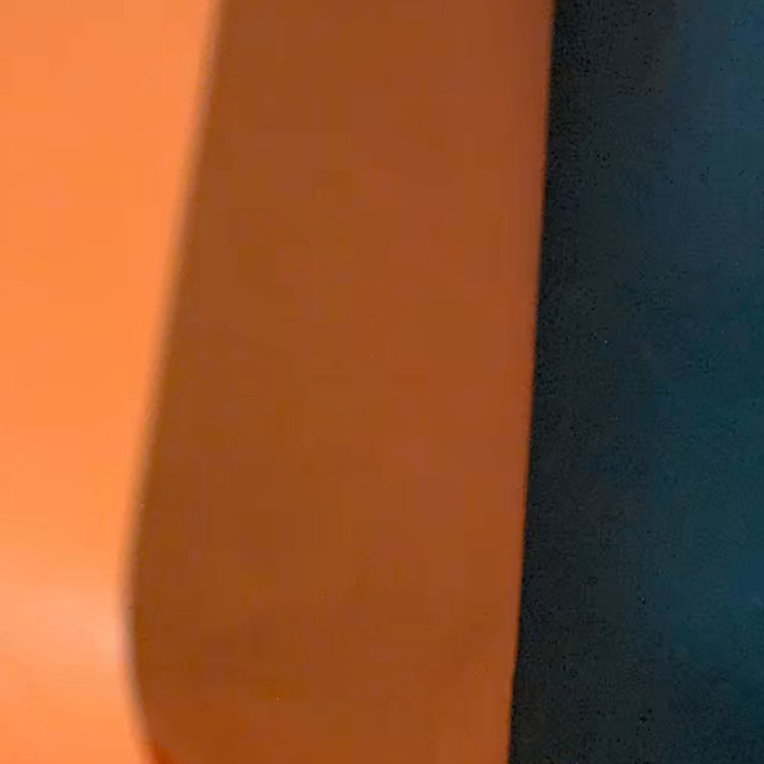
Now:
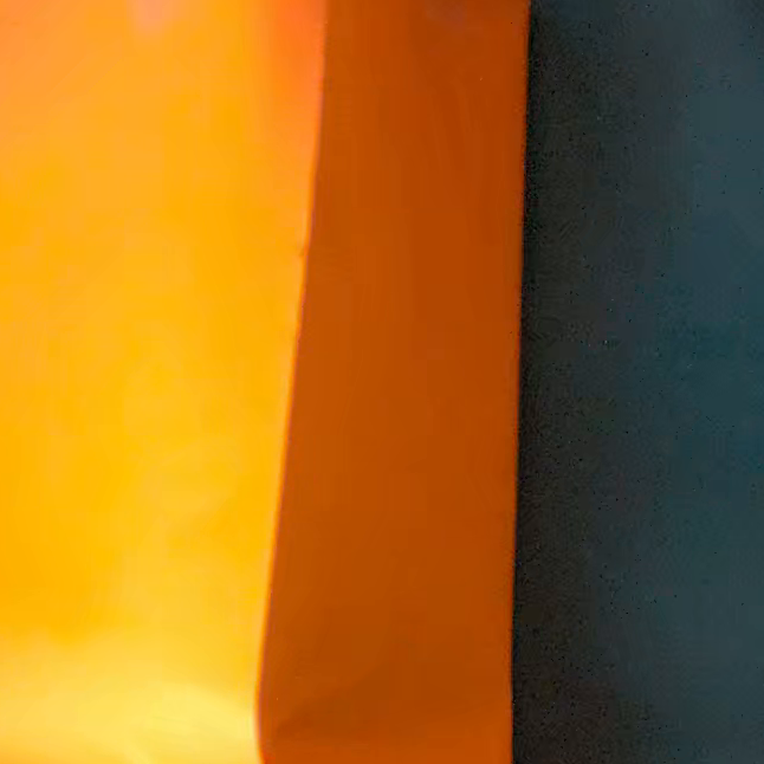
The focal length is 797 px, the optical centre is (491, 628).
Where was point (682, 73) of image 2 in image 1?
out of view
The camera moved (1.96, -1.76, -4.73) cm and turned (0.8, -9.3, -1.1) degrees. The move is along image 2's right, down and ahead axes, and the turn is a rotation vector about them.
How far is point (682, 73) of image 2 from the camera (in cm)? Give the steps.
Same point in image 1: out of view, so can't triangulate
Estimated depth ~ 14.5 cm
